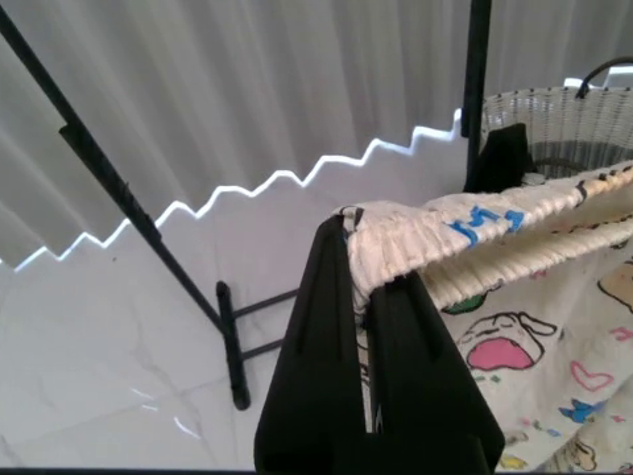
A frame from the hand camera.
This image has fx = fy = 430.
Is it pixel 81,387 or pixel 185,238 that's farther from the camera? pixel 185,238
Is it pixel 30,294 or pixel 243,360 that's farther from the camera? pixel 30,294
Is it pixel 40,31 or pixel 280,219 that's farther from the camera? pixel 280,219
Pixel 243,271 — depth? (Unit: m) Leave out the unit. 1.38
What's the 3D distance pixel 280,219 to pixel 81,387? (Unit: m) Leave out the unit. 0.80
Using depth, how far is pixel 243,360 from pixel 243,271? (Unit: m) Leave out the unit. 0.32
